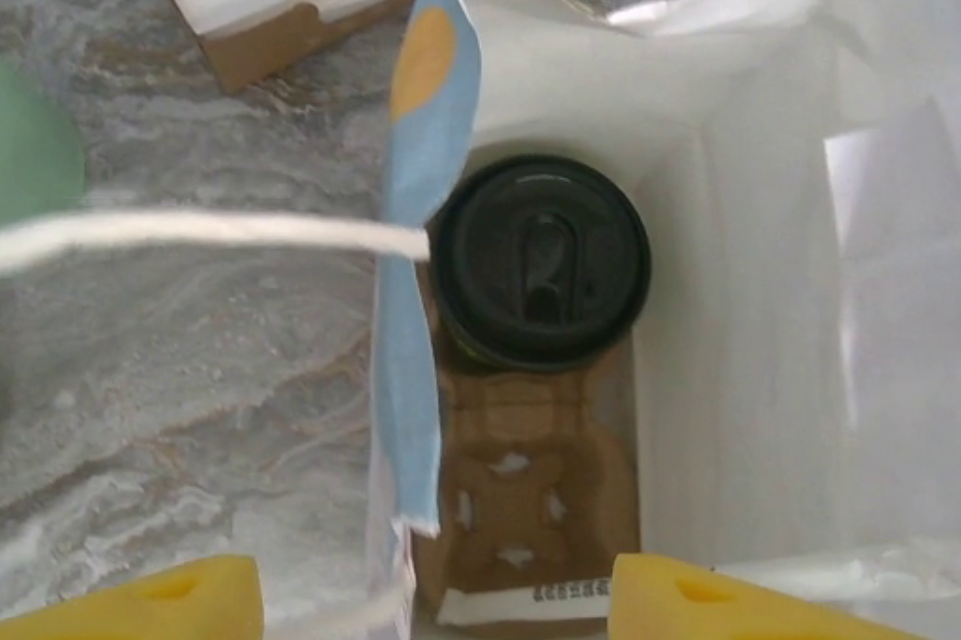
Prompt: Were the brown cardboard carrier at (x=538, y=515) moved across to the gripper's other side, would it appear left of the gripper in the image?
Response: yes

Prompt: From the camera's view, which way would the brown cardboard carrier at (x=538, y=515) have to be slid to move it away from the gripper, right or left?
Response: right

